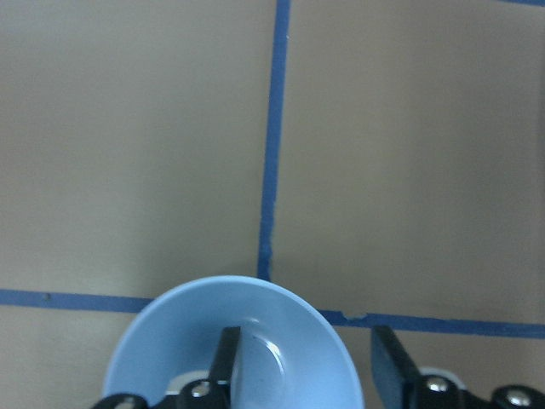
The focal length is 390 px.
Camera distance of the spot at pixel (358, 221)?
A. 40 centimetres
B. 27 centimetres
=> B
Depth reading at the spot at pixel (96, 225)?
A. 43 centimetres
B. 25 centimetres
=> B
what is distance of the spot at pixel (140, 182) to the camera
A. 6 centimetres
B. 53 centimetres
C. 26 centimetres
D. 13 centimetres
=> C
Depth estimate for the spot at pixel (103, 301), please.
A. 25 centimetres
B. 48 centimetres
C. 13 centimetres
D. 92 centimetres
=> A
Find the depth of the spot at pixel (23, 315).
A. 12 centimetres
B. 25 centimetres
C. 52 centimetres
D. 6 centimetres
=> B
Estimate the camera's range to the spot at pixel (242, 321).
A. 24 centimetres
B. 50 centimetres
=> A
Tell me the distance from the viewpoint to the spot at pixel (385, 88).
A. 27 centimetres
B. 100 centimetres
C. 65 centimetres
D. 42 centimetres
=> A
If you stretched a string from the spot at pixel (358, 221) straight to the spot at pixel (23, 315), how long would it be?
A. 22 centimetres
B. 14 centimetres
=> A
